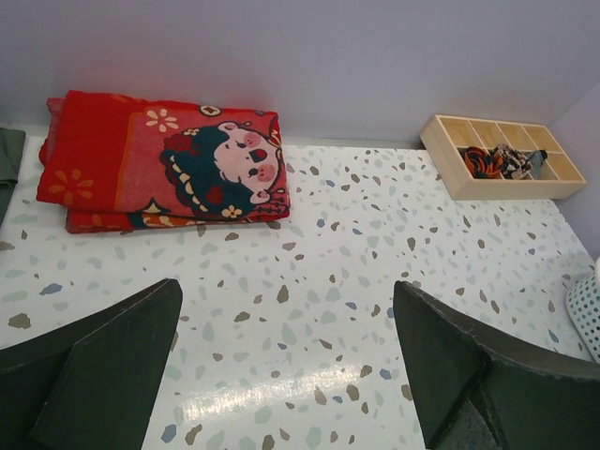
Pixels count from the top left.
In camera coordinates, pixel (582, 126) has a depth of 0.74 m.
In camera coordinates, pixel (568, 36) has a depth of 0.60 m.
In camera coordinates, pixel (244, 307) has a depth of 0.43 m.
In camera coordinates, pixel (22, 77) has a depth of 0.43 m.
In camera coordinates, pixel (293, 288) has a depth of 0.46 m.
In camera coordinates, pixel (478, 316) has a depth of 0.53 m.
